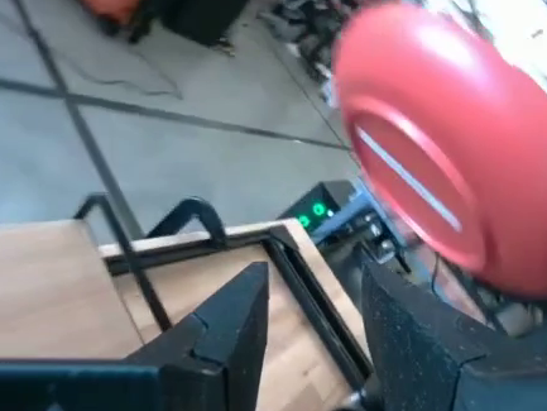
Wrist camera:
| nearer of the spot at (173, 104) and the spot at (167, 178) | the spot at (167, 178) |
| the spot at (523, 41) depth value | 4.48 meters |
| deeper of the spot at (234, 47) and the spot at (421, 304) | the spot at (234, 47) |
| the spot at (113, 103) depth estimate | 2.21 meters |
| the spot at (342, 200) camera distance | 2.28 meters |
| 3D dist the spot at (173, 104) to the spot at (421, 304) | 2.75 meters |
